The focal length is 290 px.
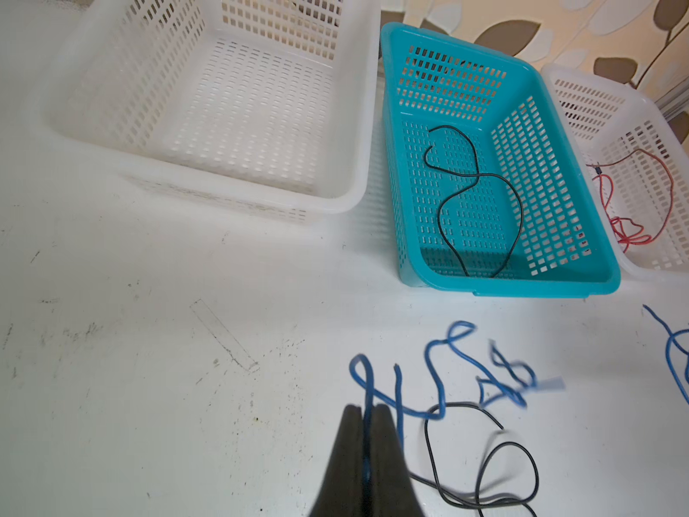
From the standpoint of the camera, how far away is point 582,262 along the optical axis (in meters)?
0.33

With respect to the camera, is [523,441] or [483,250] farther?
[483,250]

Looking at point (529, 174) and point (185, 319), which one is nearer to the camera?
point (185, 319)

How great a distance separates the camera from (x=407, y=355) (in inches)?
12.71

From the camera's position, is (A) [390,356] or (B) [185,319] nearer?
(B) [185,319]

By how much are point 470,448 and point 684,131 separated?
77.9 centimetres

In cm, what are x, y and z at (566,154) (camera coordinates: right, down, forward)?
(29.8, -13.1, 36.2)

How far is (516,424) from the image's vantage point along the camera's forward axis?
318 millimetres

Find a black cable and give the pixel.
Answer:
(478, 175)

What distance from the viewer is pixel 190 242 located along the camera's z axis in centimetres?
32.3

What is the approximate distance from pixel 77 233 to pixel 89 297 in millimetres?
65

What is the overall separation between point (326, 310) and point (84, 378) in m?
0.21

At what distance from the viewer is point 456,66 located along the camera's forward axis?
1.366ft

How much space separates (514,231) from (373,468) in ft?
1.43

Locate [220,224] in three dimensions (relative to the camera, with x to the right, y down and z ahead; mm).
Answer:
(-137, -36, 337)

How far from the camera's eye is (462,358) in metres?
0.34

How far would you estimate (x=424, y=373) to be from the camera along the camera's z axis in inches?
12.55

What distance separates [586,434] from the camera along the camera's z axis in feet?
1.08
